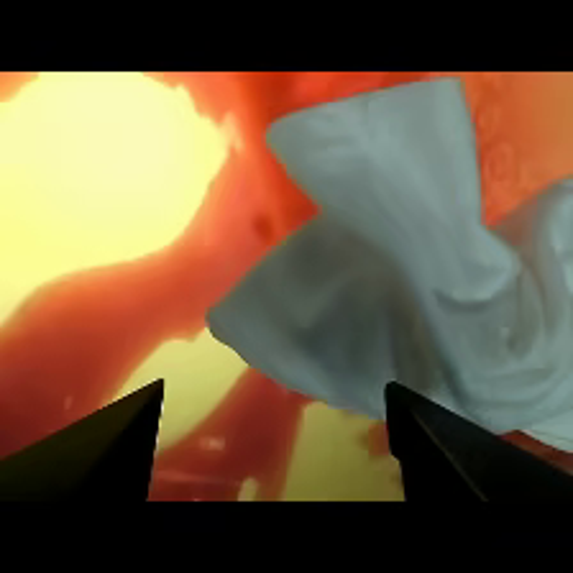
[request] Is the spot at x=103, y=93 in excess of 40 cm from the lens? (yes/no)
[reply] no
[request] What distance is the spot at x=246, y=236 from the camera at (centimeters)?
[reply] 26.2 cm
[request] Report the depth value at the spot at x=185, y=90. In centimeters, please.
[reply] 23.0 cm
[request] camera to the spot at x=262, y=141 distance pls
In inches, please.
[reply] 9.8 in
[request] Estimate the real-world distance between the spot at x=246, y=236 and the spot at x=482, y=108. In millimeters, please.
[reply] 130 mm
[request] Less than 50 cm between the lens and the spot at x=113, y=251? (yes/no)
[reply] yes
